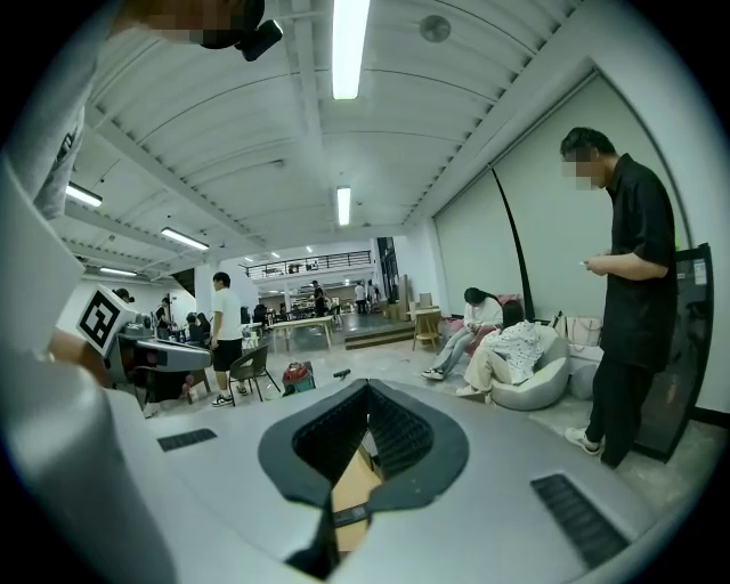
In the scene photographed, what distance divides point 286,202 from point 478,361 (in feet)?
11.219

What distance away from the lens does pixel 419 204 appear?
3313mm

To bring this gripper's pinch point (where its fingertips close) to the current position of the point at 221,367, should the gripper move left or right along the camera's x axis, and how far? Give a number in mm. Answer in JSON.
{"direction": "left", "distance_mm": 1761}

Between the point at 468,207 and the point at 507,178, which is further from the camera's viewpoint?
the point at 468,207

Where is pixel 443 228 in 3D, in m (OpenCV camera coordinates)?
(1.491, -1.306, 3.131)

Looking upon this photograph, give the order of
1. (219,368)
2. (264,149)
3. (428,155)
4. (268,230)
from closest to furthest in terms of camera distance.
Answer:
(264,149) → (219,368) → (428,155) → (268,230)

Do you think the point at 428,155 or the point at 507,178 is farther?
the point at 428,155

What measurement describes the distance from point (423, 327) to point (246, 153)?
11.779 feet

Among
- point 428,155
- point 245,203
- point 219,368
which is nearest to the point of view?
point 219,368

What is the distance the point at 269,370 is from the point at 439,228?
4222mm

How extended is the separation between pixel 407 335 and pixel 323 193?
330.8 cm

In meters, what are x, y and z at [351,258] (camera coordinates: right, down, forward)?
(-0.490, -1.134, 5.291)

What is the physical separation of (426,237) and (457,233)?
0.816 meters

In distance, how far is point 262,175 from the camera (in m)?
1.823

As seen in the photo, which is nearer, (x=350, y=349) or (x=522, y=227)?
(x=522, y=227)

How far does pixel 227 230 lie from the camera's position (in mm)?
2885

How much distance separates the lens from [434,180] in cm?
257.0

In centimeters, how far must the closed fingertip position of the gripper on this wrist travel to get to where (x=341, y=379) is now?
236.2

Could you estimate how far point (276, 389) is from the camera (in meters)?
2.007

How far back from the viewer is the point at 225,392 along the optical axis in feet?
5.077

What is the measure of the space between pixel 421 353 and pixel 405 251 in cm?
289.3

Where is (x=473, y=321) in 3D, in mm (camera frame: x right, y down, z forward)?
(1241, 308, 1821)

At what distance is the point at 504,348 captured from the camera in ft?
3.797

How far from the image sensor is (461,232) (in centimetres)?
262.6

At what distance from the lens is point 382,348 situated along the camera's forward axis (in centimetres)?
335.7

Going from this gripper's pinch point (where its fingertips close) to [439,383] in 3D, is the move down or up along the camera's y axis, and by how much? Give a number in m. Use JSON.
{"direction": "down", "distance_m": 0.930}

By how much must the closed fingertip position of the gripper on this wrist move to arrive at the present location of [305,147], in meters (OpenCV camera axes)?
(-0.718, -1.762, 1.475)
